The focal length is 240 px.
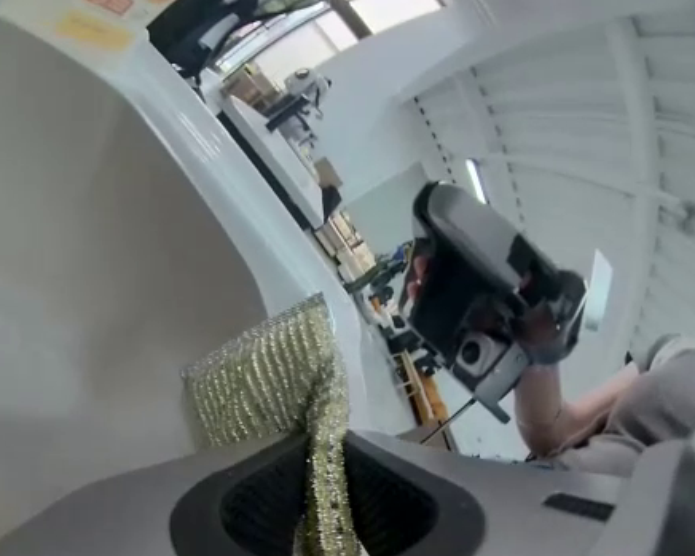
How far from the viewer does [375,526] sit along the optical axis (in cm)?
6.2

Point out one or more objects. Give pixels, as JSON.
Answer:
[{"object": "shiny metal-mesh scrubber", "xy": [267, 370]}]

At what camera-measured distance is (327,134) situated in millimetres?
4050

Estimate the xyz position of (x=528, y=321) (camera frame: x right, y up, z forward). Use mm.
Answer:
(132, -27, 154)

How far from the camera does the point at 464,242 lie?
0.132 m

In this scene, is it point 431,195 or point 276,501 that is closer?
point 276,501

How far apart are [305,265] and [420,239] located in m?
0.150

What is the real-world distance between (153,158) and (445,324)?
0.210 meters

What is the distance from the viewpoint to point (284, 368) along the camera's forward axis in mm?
109

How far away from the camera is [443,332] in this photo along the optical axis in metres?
0.179

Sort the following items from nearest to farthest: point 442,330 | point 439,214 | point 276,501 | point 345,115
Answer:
point 276,501 → point 439,214 → point 442,330 → point 345,115

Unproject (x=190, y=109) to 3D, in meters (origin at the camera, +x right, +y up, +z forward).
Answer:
(-0.152, 0.180, 0.196)

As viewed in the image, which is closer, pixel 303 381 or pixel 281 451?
pixel 281 451

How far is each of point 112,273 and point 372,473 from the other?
0.486ft

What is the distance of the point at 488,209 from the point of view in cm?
13.1

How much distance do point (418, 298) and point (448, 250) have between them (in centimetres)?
4.1

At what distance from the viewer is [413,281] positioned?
0.576ft

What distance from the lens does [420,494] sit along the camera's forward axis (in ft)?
0.172
